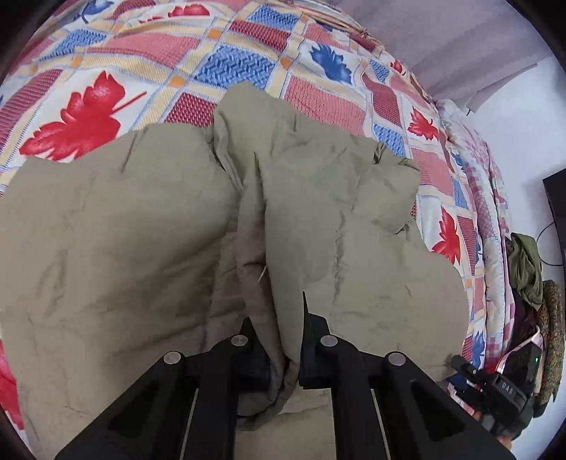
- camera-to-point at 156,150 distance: 133 millimetres
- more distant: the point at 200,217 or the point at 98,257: The point at 200,217
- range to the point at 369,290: 173 millimetres
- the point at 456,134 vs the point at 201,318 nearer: The point at 201,318
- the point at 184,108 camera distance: 191 millimetres
